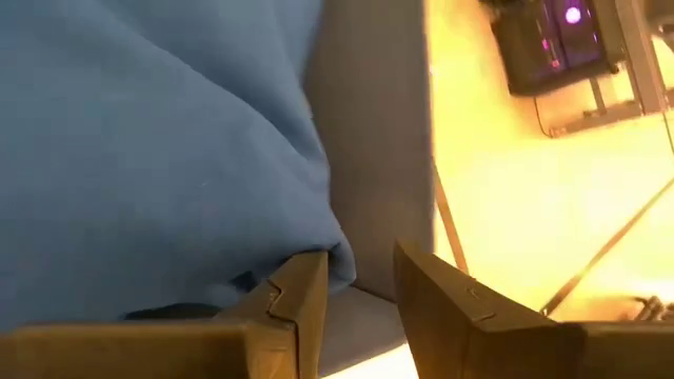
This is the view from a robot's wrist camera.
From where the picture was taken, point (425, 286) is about 0.081 metres away.
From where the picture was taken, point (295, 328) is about 0.056 metres away.
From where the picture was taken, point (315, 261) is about 0.086 metres away.
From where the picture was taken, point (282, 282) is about 0.073 metres away.
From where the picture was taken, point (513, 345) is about 0.051 metres away.
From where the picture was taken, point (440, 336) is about 0.075 metres away.
